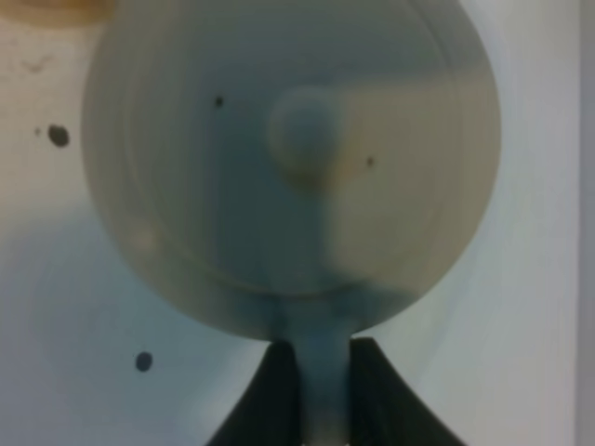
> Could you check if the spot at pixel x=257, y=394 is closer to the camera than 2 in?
no
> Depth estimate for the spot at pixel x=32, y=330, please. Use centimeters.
~17.6 cm
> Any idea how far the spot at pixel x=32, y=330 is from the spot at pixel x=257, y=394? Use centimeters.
~11.2 cm
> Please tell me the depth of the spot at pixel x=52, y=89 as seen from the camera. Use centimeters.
~16.8 cm
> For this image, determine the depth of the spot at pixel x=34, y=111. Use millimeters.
~167 mm
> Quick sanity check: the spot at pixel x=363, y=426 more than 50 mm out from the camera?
yes
